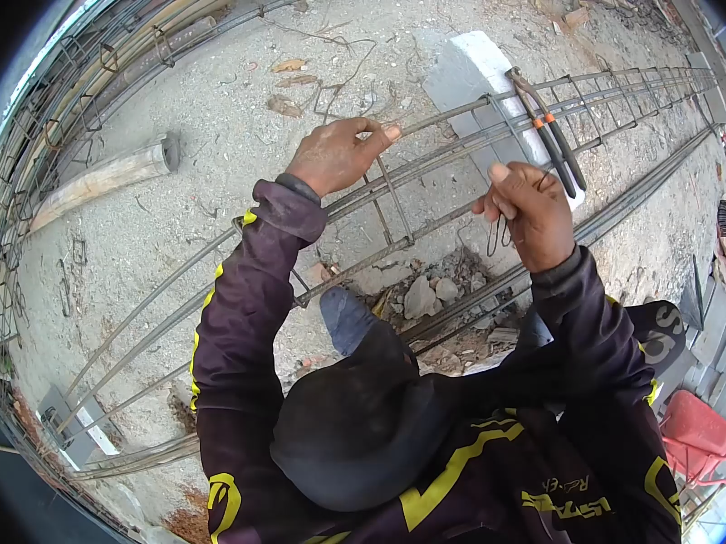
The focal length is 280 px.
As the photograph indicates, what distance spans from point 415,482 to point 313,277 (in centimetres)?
43.7

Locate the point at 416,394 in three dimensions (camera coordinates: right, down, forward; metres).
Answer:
(0.040, 0.093, 0.194)

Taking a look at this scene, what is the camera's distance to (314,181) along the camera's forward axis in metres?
0.242

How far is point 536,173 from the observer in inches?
8.10

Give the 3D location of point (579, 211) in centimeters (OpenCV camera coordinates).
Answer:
(57.6, -16.9, 57.1)

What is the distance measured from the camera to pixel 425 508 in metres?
0.145

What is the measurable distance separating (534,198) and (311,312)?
46.9cm

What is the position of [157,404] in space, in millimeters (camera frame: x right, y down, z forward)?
(-592, 367, 563)

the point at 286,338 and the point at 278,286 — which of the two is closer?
the point at 278,286

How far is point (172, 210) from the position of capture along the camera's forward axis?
477 millimetres

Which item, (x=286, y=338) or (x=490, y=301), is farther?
(x=490, y=301)

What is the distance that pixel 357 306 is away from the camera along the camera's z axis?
557mm

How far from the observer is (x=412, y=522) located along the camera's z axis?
138 millimetres

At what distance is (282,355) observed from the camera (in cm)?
57.8

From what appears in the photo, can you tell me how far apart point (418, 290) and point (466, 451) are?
1.472 ft

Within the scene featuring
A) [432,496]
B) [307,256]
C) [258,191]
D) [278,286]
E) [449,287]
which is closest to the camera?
[432,496]

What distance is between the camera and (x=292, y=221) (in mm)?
233

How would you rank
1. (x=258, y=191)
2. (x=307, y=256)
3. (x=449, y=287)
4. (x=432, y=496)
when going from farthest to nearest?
(x=449, y=287)
(x=307, y=256)
(x=258, y=191)
(x=432, y=496)

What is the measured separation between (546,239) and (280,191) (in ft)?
0.750

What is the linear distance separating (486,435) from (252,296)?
25.7 cm

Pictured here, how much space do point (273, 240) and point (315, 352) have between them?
1.333 feet

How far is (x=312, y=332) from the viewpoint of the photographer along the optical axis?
1.884 ft
